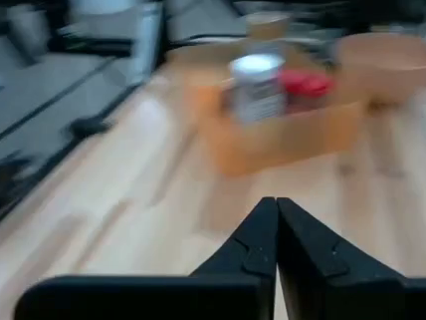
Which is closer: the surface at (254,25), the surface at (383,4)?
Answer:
The surface at (383,4), by the look of it.
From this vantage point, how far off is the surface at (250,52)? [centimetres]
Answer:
48 centimetres from the camera.
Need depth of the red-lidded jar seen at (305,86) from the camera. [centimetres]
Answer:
It's 35 centimetres away.
